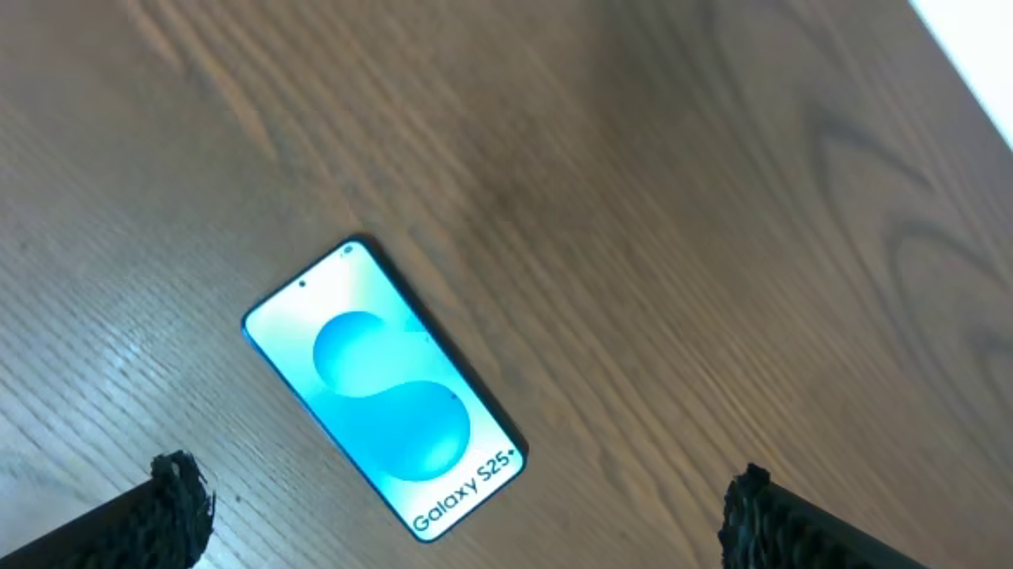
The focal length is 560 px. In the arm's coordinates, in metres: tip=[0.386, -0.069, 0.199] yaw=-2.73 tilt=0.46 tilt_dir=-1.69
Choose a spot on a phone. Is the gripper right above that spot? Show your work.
Phone: pixel (346, 334)
Spot straight below the gripper: (370, 352)
Offset right in the image ≈ -0.011 m
Offset up in the image ≈ 0.009 m
Image right, in the arm's axes = (cos(yaw), sin(yaw)) = (cos(-2.73), sin(-2.73)) = (-0.916, -0.400)
Image up, in the arm's axes = (-sin(yaw), cos(yaw)) = (0.400, -0.916)
Move = offset right × image right + offset up × image up = -0.011 × (-0.916, -0.400) + 0.009 × (0.400, -0.916) = (0.014, -0.004) m
Target = tip + move = (0.386, -0.069) + (0.014, -0.004) = (0.400, -0.073) m
Length of the move = √(0.014² + (-0.004)²) = 0.015 m
Lined up (within 0.02 m)? 0.015 < 0.02, so yes
